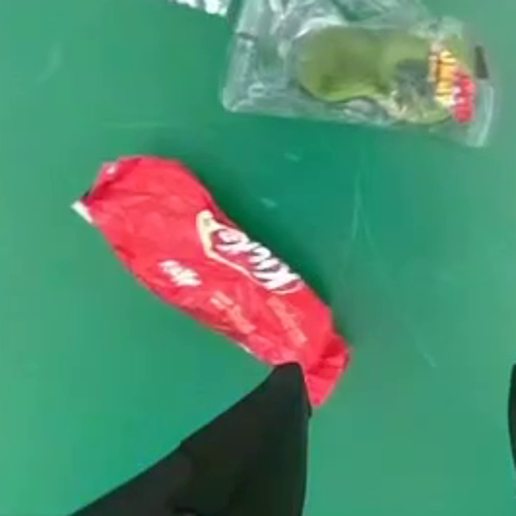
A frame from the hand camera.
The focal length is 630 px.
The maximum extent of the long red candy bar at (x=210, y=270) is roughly 85 millimetres.
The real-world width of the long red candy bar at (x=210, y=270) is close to 27 millimetres.
